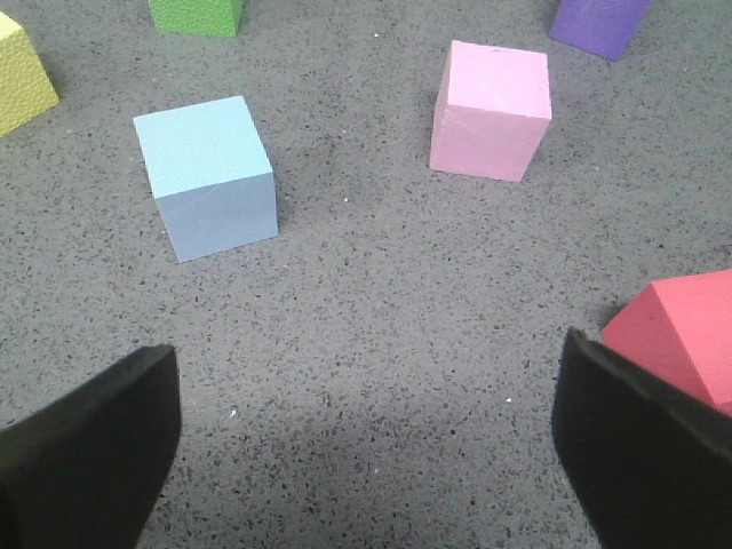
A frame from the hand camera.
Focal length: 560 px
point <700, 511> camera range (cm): 6.9
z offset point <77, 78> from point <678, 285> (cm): 12.9
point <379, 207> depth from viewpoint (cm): 35.9
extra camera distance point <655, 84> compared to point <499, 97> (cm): 10.9
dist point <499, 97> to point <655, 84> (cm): 18.9
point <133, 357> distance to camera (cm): 9.3
